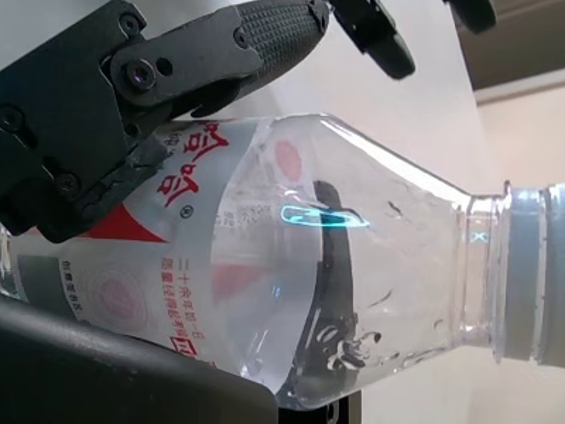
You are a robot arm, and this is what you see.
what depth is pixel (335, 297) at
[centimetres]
It's roughly 9.7 cm from the lens.
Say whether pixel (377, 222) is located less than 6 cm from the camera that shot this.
No.
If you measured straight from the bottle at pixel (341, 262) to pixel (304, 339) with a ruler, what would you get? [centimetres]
roughly 1.5 cm
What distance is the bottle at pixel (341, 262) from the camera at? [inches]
It's 3.8 in away.
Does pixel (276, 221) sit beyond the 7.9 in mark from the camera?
No.
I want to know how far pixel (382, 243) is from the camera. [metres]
I'd say 0.099 m.
